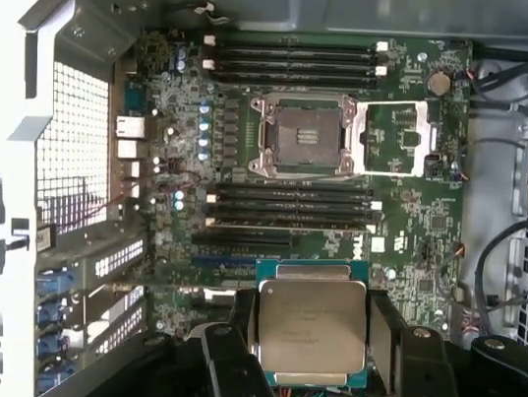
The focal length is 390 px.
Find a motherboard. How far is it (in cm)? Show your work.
Position in the image: (302, 146)
Edge pixels: (147, 182), (463, 190)
Apparent span = √((463 - 147)² + (190 - 182)²) = 316 px
Real span ≈ 28.6 cm
Distance from the camera = focal length × real span / apparent span = 390 × 28.6 / 316 = 35.3 cm
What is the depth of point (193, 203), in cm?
35.4
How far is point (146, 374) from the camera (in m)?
0.09
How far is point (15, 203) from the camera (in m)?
0.20
